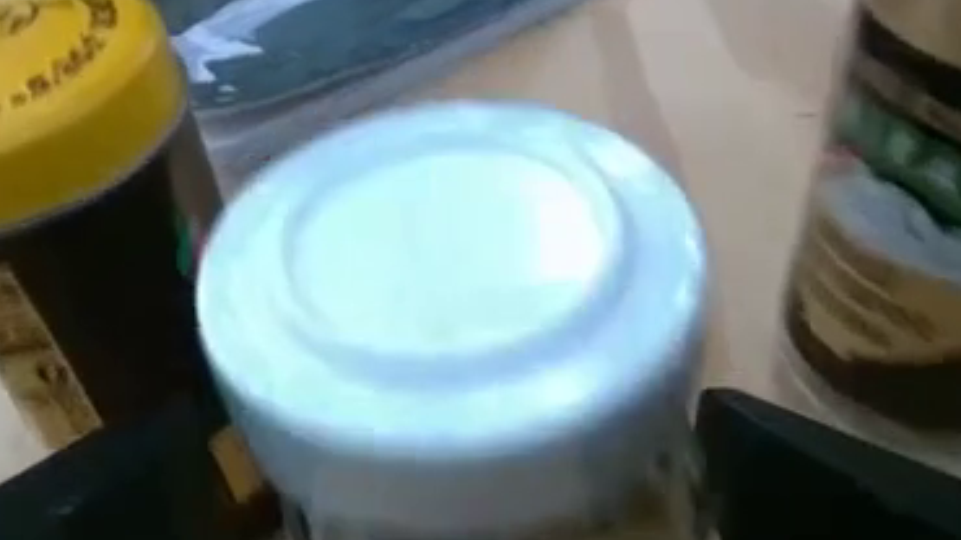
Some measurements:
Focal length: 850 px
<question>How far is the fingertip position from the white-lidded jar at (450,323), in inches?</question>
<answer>around 1.5 in</answer>
